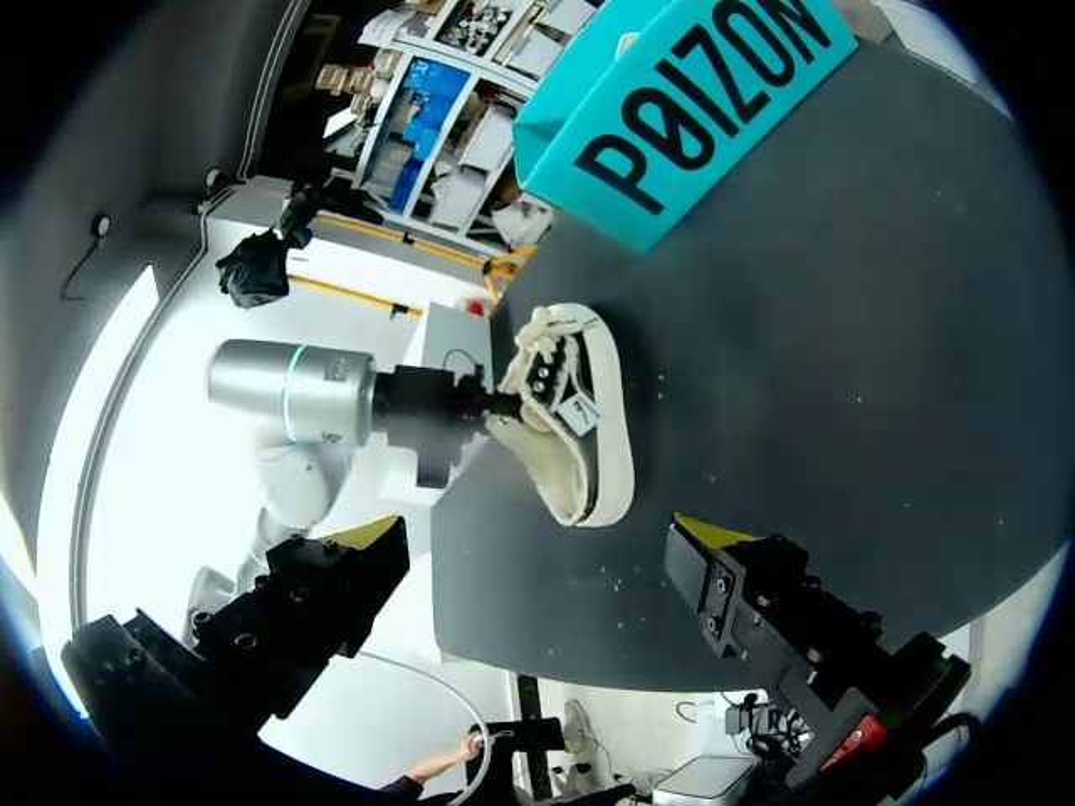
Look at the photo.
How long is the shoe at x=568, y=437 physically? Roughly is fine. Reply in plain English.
Around 211 mm, longest side.
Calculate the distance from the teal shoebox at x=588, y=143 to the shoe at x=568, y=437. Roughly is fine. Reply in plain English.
The distance is about 259 mm.
